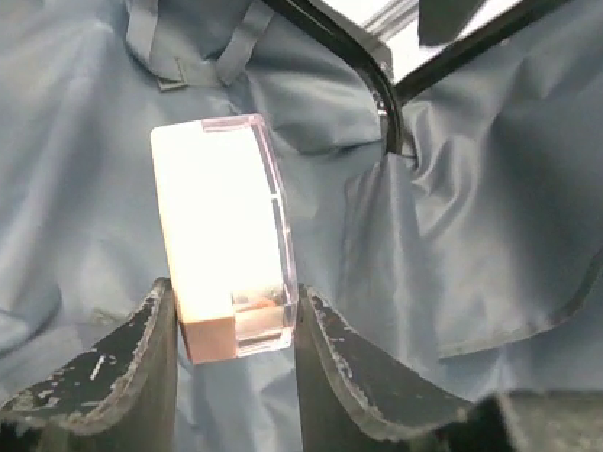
Let me know the depth of the point at (102,206). Answer in cm. A rough figure will do.
roughly 42 cm
Let me know the depth of the point at (223,326). Answer in cm. A rough figure will do.
roughly 13 cm
Let me know the depth of the point at (51,120). Answer in cm. A rough figure will do.
roughly 40 cm
Let me know the depth of the point at (471,284). Answer in cm. A rough figure will do.
roughly 51 cm
Let me know the depth of the point at (328,16). Answer in cm. A rough figure will do.
roughly 51 cm
